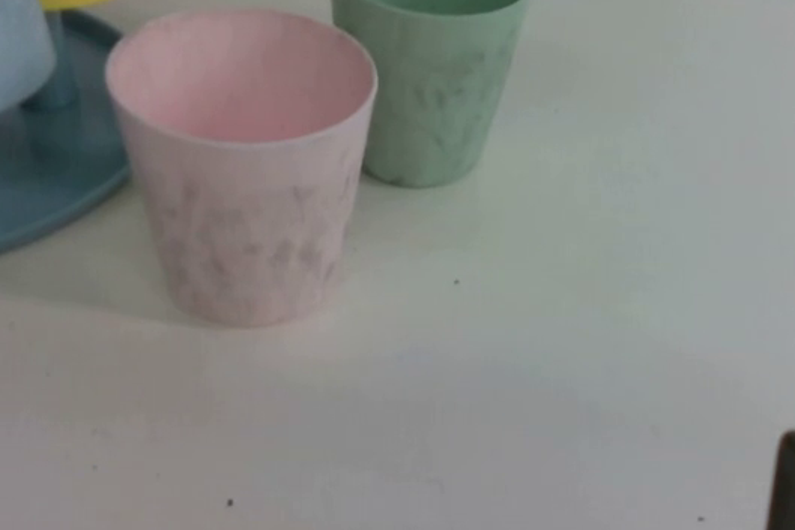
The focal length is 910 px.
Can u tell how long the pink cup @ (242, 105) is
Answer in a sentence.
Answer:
The estimated length of the pink cup @ (242, 105) is 10.6 cm.
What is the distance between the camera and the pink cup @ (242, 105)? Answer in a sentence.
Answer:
The pink cup @ (242, 105) is at a depth of 32.2 cm.
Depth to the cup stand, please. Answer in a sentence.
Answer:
Looking through the camera, the cup stand is about 36.9 cm away.
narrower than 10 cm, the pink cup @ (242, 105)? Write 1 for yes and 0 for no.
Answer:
1
